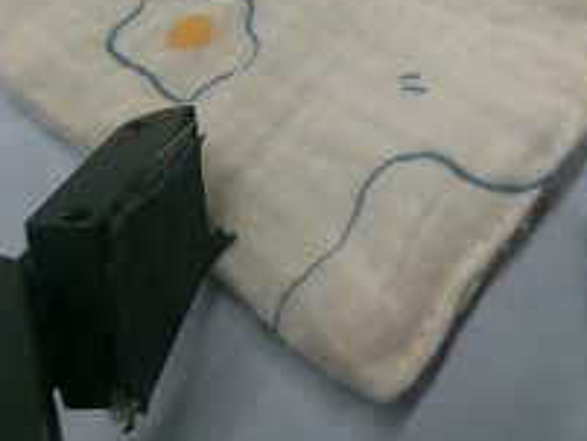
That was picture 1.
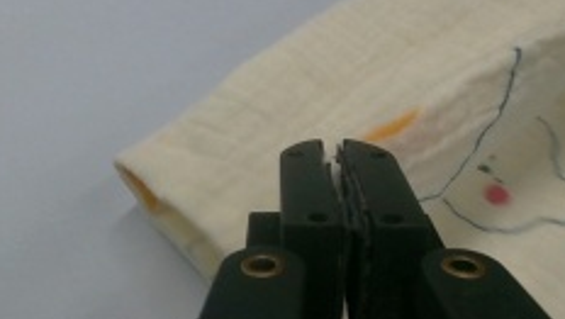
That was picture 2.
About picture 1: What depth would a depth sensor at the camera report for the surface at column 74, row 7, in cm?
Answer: Roughly 11.8 cm.
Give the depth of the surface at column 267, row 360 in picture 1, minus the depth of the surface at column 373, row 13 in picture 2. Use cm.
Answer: -11.9 cm.
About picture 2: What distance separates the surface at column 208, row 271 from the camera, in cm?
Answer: Roughly 15.3 cm.
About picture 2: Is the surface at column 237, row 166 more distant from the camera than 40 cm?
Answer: No.
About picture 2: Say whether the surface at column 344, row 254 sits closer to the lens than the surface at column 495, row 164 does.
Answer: Yes.
